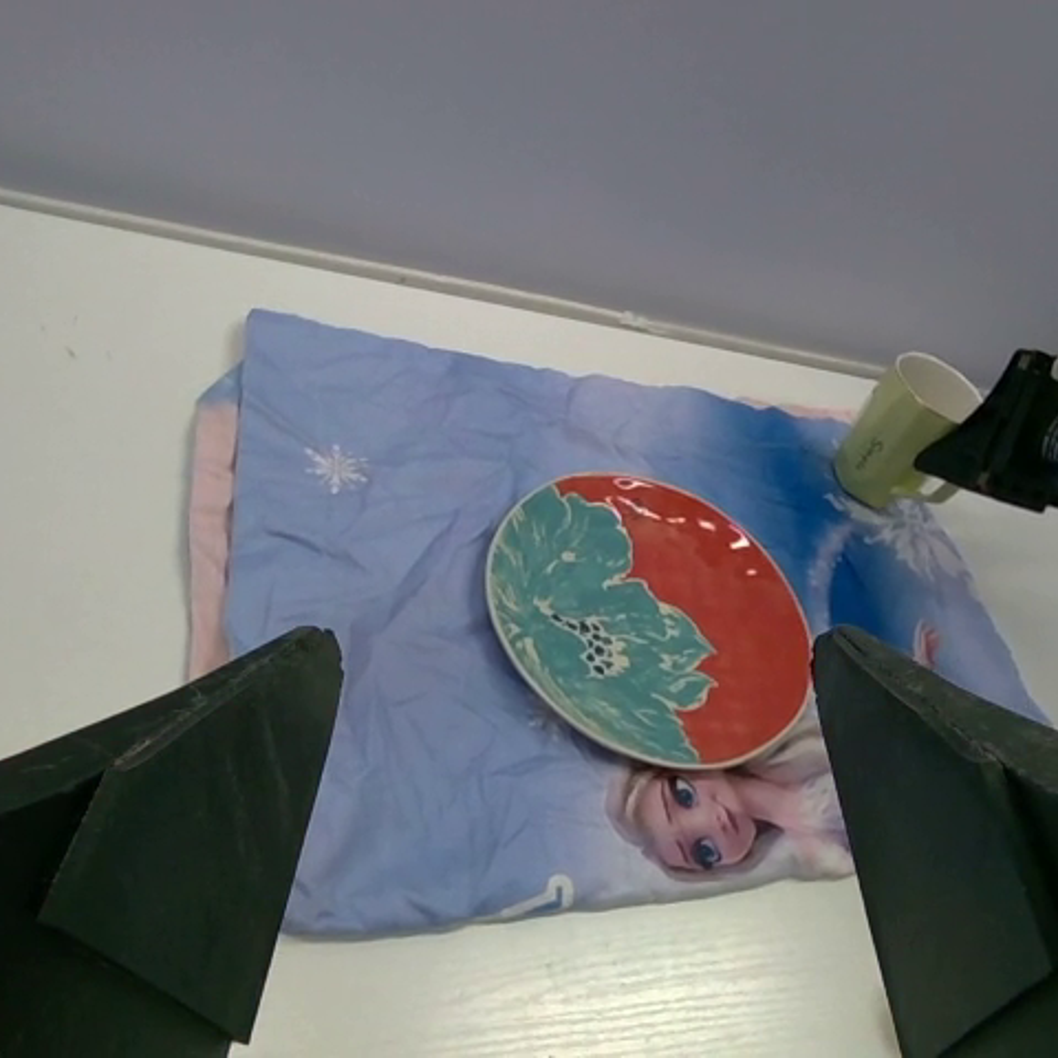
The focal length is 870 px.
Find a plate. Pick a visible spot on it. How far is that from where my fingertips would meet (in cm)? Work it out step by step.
Where the fingertips would meet: at (576, 635), depth: about 14.9 cm
Plate: at (644, 616), depth: about 53.9 cm
Ahead = object depth - fingertip depth = 53.9 - 14.9 = 39.0 cm
Right of the fingertips: about 2.7 cm
Down from the fingertips: about 3.0 cm
Distance = sqrt(ahead^2 + right^2 + down^2) = sqrt(39.0^2 + 2.7^2 + 3.0^2) = 39.2 cm
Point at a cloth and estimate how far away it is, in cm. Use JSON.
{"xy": [362, 461], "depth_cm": 53.5}
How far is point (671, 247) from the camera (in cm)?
74.5
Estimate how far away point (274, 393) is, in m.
0.540
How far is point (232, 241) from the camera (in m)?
0.636
